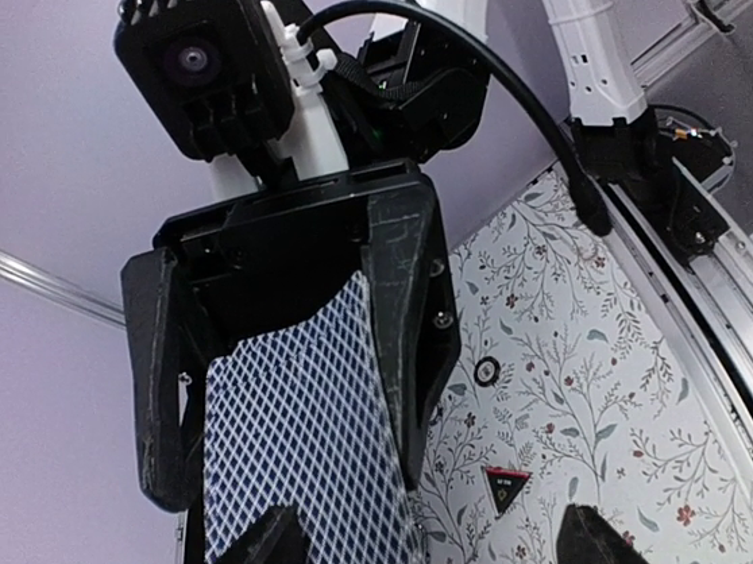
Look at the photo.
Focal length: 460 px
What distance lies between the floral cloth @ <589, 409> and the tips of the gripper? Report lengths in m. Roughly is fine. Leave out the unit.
0.41
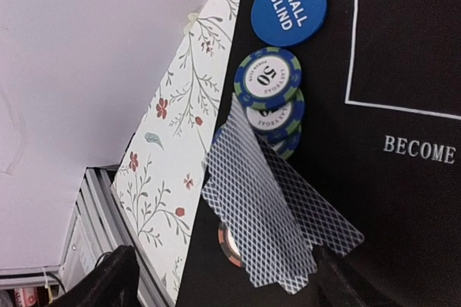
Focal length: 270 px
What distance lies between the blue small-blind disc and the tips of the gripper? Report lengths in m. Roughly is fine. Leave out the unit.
0.14
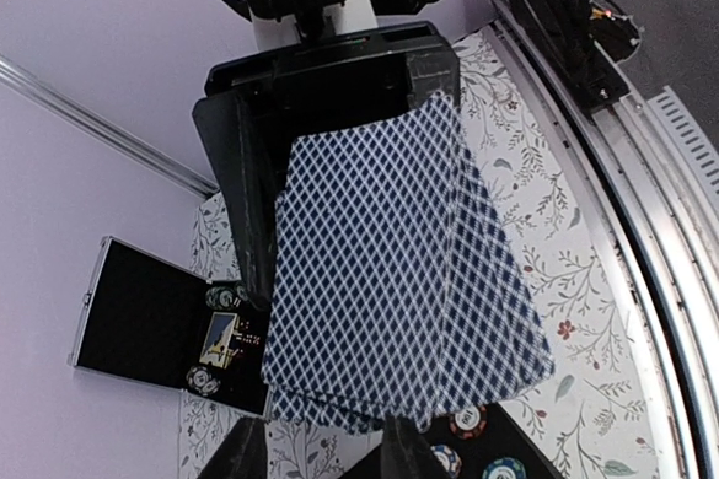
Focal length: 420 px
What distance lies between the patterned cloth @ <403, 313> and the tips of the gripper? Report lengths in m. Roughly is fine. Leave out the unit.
0.04
